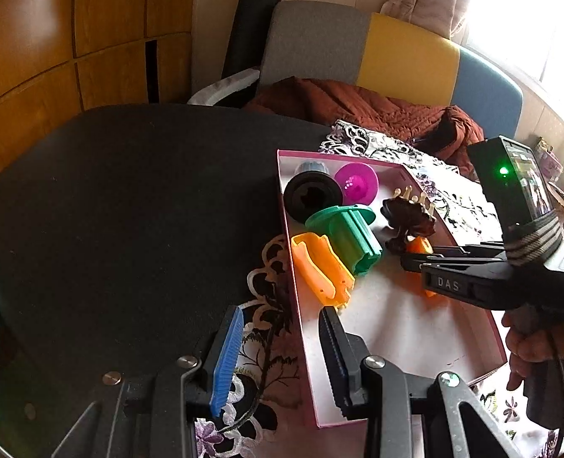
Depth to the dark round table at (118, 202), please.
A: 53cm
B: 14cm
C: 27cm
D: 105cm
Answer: C
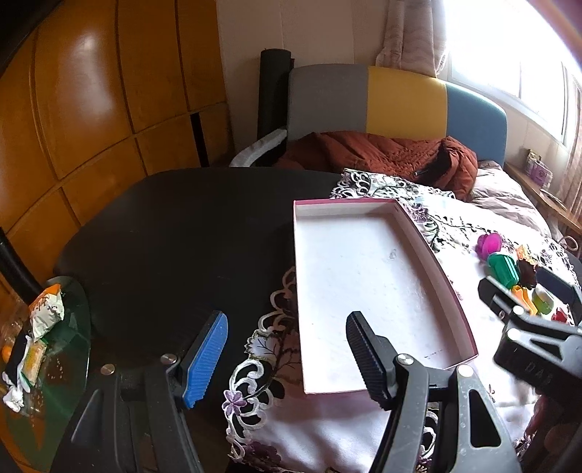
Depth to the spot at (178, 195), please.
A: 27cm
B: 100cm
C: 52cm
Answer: C
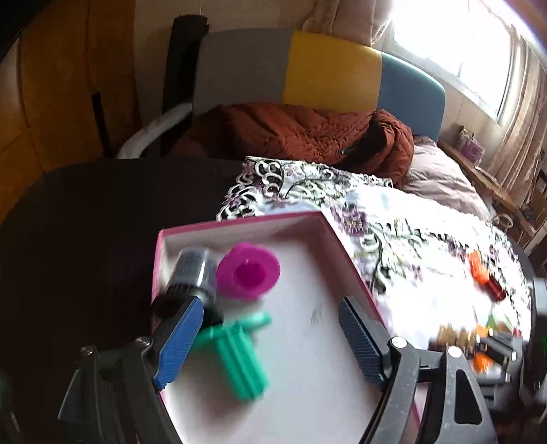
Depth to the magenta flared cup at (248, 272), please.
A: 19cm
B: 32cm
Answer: A
